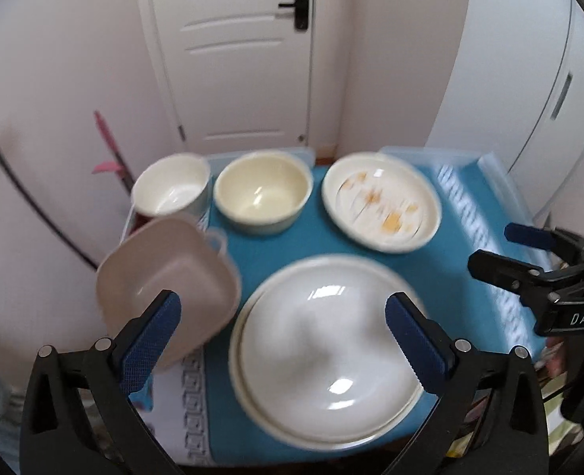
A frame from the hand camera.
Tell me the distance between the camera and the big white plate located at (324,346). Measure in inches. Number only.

9.6

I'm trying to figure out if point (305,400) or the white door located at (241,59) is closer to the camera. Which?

point (305,400)

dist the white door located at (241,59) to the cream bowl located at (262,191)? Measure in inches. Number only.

34.9

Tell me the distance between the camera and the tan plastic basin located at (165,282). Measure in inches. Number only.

11.0

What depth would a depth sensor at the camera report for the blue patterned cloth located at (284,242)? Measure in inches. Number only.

13.3

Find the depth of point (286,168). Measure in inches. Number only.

13.1

